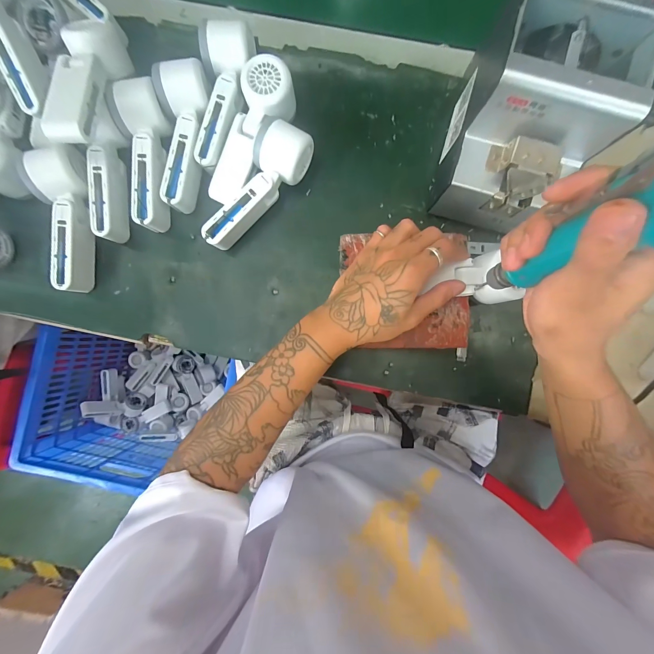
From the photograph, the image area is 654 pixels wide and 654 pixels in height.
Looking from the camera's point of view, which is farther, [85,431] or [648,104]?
[85,431]

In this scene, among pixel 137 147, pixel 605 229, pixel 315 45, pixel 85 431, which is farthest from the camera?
pixel 85 431

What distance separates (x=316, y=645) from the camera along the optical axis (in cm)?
19.1

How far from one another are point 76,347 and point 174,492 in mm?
766

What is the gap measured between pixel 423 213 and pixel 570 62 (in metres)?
0.174

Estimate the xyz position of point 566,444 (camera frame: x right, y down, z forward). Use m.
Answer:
(0.224, 0.110, 0.286)

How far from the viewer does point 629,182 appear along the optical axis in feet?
0.492

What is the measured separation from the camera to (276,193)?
38.0cm

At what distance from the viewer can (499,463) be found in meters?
1.211

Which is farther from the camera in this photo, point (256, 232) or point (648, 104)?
point (256, 232)

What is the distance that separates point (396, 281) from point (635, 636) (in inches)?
11.58

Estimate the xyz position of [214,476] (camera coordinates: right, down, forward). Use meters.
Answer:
(-0.106, 0.140, 0.288)

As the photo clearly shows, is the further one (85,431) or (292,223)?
(85,431)

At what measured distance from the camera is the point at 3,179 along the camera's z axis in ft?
1.186

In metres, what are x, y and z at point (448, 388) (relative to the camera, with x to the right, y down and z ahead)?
(0.153, 0.077, 0.387)

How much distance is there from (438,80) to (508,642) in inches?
21.63

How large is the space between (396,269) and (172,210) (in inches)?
11.63

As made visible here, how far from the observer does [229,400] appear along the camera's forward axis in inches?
12.09

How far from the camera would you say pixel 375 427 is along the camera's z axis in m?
0.522

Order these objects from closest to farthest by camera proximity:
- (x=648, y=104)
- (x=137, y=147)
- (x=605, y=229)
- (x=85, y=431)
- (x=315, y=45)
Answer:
(x=605, y=229)
(x=648, y=104)
(x=137, y=147)
(x=315, y=45)
(x=85, y=431)

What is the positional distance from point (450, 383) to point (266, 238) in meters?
0.297

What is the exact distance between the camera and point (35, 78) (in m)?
0.337

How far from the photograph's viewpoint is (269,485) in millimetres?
466
